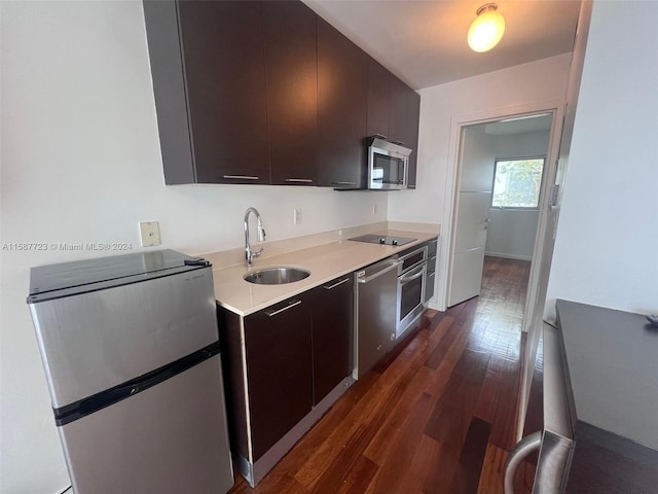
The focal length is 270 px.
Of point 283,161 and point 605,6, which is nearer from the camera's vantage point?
point 605,6

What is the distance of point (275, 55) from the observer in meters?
1.39

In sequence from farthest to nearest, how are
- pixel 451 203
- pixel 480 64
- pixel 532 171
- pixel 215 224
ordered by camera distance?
pixel 532 171 > pixel 451 203 > pixel 480 64 > pixel 215 224

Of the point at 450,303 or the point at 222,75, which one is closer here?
the point at 222,75

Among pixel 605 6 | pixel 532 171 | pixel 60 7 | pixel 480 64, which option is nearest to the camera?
pixel 605 6

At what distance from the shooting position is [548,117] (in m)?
4.04

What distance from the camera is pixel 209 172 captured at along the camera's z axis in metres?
1.20

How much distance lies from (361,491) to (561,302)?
3.89 ft

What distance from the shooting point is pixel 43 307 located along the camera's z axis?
74 centimetres

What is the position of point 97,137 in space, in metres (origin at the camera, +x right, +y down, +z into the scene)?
(-0.98, -0.46, 1.15)

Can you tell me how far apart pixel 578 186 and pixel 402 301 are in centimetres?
168

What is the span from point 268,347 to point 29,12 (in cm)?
152

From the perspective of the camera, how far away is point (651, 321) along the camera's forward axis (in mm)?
708

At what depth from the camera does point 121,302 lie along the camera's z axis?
2.81ft

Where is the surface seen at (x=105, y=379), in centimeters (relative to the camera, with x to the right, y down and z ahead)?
(-71, 42, 86)

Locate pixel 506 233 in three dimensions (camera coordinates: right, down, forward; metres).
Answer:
(3.58, -0.28, 5.48)

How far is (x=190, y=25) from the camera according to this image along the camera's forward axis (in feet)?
3.55

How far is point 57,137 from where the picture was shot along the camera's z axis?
1.05 meters

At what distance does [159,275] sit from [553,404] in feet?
3.74

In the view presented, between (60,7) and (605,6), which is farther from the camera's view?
(60,7)

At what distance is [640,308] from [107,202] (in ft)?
6.33

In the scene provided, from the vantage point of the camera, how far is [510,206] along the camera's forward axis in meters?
5.36

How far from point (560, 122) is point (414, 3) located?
5.13 ft
